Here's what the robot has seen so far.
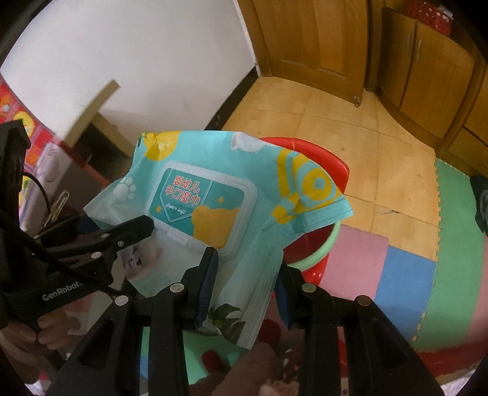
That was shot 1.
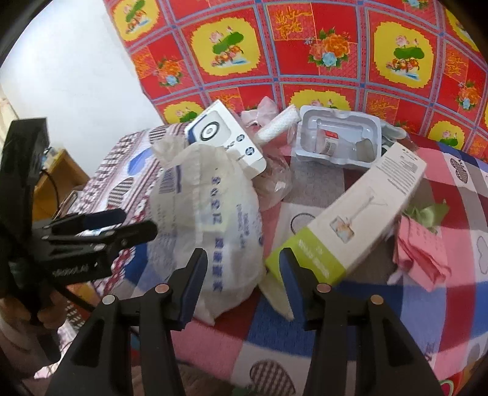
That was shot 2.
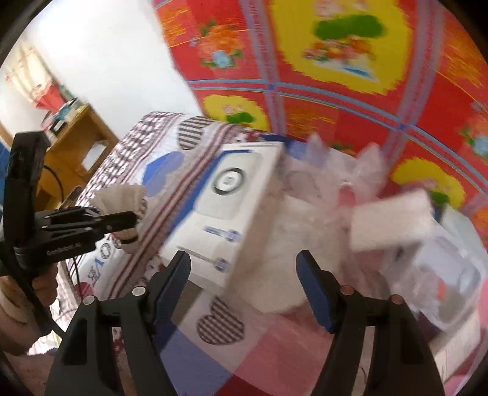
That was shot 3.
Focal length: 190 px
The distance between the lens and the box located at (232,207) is 158 mm.
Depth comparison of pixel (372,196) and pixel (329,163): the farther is pixel (329,163).
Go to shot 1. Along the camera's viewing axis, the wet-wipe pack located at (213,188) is 141 mm out.
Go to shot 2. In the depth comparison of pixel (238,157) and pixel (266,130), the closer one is pixel (238,157).
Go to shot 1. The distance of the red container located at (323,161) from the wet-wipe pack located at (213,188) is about 299 mm.
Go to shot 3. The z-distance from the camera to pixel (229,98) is 235 mm.
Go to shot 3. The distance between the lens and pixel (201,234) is 154 mm.
